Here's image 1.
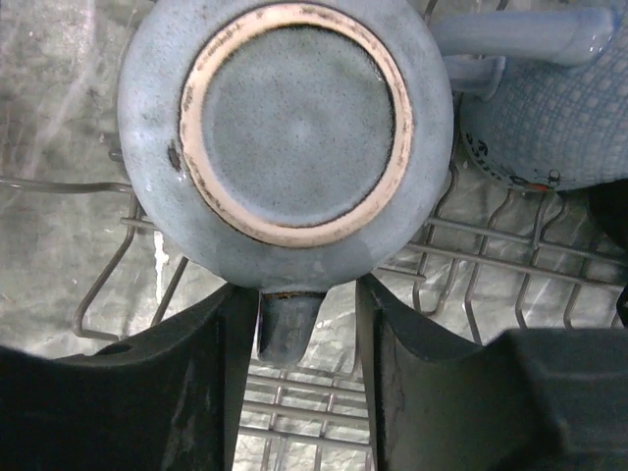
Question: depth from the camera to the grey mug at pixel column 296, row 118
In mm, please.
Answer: 88 mm

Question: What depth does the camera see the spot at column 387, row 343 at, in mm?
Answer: 90 mm

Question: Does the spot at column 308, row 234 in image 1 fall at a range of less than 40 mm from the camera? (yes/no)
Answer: no

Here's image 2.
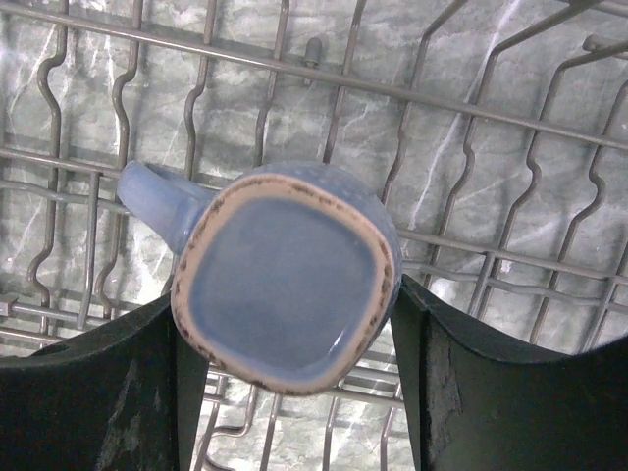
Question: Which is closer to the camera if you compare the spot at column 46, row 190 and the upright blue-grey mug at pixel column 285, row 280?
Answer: the upright blue-grey mug at pixel column 285, row 280

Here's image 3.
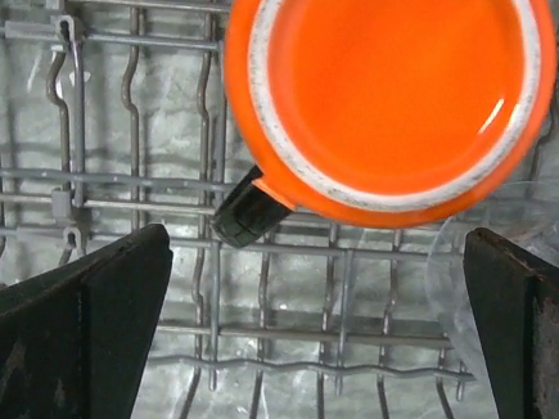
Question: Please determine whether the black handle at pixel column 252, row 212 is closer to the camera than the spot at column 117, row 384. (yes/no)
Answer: no

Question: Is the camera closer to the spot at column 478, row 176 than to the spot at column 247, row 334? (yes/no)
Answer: yes

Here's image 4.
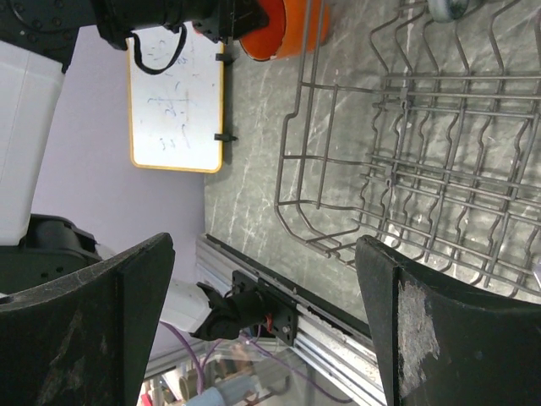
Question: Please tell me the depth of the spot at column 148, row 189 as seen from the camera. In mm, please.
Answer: 752 mm

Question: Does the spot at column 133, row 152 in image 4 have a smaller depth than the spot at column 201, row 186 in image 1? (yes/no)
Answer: no

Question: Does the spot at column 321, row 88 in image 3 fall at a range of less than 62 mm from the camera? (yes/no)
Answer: no

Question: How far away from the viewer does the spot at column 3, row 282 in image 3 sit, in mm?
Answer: 252 mm

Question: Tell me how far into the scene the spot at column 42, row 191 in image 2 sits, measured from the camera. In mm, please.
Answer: 173 mm

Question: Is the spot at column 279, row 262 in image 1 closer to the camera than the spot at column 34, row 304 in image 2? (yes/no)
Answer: yes

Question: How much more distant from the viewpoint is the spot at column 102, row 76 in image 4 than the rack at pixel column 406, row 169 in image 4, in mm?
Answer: 288 mm

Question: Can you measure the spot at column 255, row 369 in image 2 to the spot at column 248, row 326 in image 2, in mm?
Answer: 10 mm

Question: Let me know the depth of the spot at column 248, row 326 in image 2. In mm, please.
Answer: 89 mm

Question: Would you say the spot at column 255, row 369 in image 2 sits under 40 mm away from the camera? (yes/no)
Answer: no

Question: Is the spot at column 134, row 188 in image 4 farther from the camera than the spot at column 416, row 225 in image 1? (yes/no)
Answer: yes

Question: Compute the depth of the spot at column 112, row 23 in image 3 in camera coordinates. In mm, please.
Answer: 211 mm

